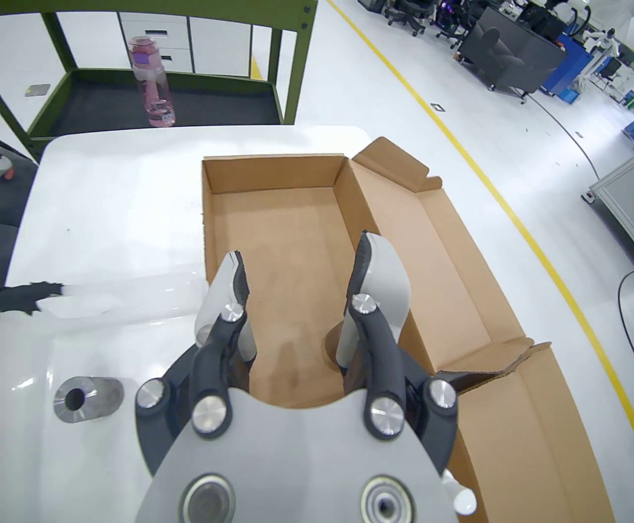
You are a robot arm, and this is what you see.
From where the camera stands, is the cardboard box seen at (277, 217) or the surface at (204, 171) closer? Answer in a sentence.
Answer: In the comparison between the cardboard box seen at (277, 217) and the surface at (204, 171), the closer to the camera is the surface at (204, 171).
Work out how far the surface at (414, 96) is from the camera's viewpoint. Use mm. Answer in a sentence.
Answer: In camera coordinates, the surface at (414, 96) has a depth of 2018 mm.
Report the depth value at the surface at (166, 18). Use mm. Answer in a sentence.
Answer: The depth of the surface at (166, 18) is 1238 mm.
